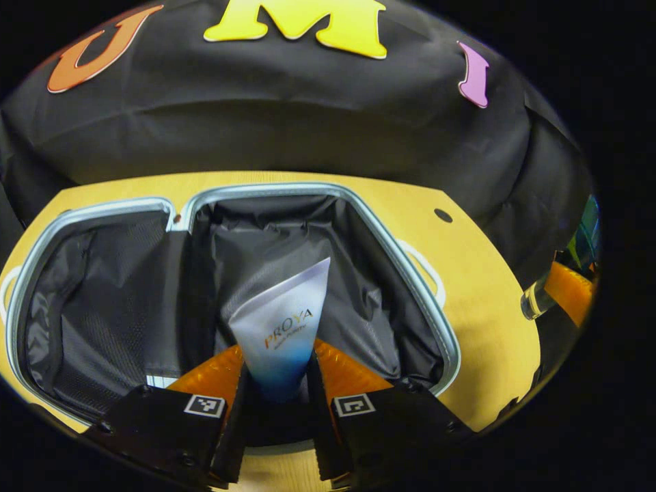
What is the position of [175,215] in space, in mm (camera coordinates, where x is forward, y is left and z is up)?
(177, 152, 36)

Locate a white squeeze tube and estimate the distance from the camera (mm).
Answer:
[280,326], 88 mm

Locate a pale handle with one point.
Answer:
(428, 268)

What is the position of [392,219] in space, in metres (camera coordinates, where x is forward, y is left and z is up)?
(0.389, -0.122, 0.055)

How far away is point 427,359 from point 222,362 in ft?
0.56

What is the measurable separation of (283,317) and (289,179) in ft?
1.22

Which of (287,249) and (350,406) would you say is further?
(287,249)

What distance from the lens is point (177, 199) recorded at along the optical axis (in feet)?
0.93

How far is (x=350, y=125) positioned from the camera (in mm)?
370

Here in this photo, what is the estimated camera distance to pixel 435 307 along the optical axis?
6.79 inches

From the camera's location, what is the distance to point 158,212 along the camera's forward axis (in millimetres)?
181

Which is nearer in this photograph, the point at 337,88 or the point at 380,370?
the point at 380,370

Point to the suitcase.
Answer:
(19, 287)

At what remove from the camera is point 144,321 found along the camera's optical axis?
107mm

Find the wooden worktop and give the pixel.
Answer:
[490,328]

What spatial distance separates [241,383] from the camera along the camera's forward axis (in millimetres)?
78

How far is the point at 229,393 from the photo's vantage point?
2.64 inches

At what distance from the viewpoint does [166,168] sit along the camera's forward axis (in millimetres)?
308

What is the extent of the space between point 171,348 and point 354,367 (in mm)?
117

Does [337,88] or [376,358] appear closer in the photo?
[376,358]

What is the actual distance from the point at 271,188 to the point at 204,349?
213mm
